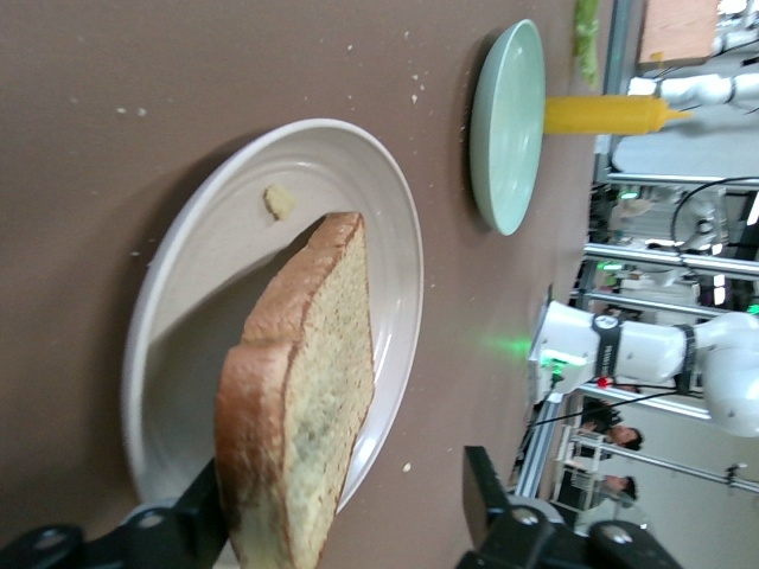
[request] Please say whether the plate @ column 510, row 95 appears left or right of the bread slice @ column 297, row 388 in the photo.
[1] right [2] left
[reply] [1]
[request] So the gripper's too far from the bread slice @ column 297, row 388 — which way should it move in the image, up or down?
[1] down [2] up
[reply] [2]
[request] Say whether the bread slice @ column 297, row 388 appears up or down from the plate @ column 510, row 95 in the image.
[1] up [2] down
[reply] [2]
